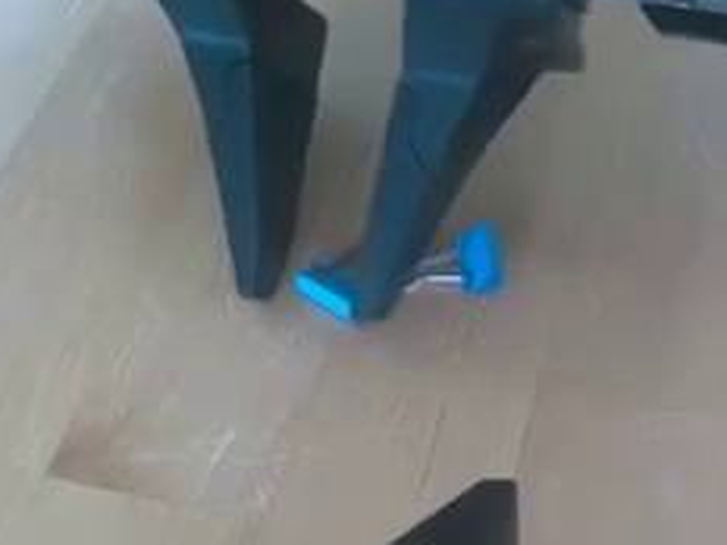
Q: How far from the camera would you say the spot at (274, 217) is?
A: 24.0 cm
Q: Would you say the spot at (590, 515) sits under 26 cm away from the camera? Yes or no?
A: yes
Q: Compute the depth of the spot at (408, 173) in camera coordinates.
A: 22.1 cm
Q: Depth reading at the spot at (675, 433)?
A: 21.4 cm
Q: What's the range from the camera to the spot at (277, 465)?
A: 22.2 cm
Q: Distance of the spot at (706, 308) relative to the spot at (675, 433)?
A: 3.5 cm
Q: Would you say the spot at (459, 317) lies more than 37 cm from where the camera is? Yes or no?
A: no
